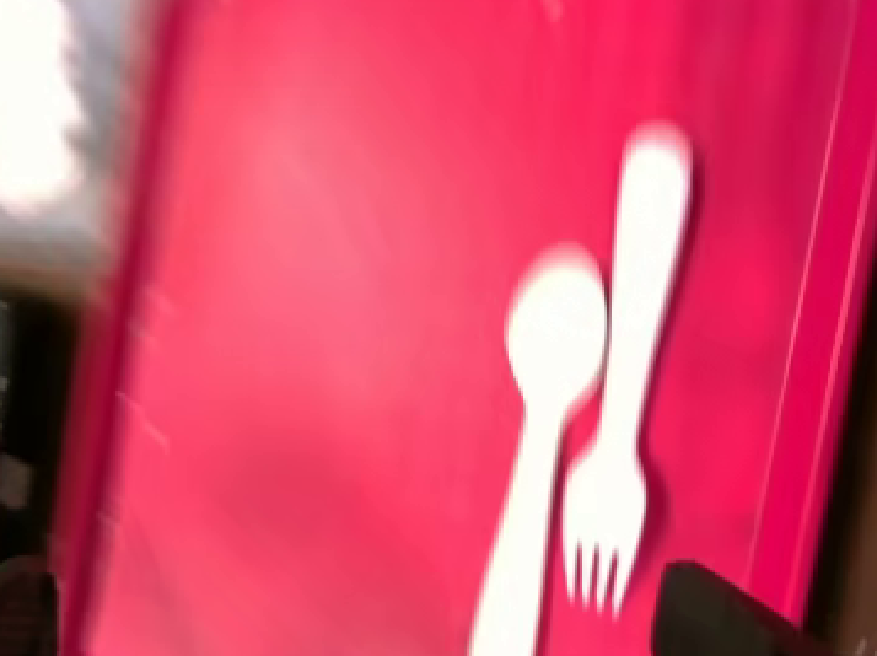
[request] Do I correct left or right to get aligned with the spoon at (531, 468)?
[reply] right
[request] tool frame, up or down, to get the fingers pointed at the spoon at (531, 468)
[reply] down
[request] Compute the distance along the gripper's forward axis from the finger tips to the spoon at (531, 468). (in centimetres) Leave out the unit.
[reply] 16.3
